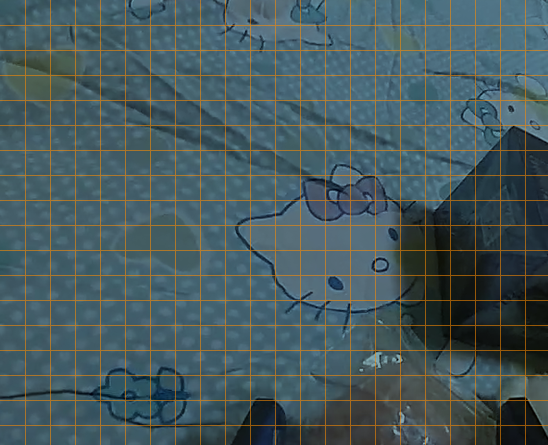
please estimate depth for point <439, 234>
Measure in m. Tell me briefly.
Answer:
0.229m or so.
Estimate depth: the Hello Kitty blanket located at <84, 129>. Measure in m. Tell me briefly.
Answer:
Roughly 0.180m.
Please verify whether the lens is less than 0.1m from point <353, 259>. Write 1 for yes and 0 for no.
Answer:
0
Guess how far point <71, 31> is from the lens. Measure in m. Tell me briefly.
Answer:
Depth: 0.197m.
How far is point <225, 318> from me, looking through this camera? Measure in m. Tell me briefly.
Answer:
Close to 0.163m.
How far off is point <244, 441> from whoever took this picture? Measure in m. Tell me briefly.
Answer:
Looks like 0.099m.
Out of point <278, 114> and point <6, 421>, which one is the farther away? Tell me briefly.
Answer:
Point <278, 114>, by depth.
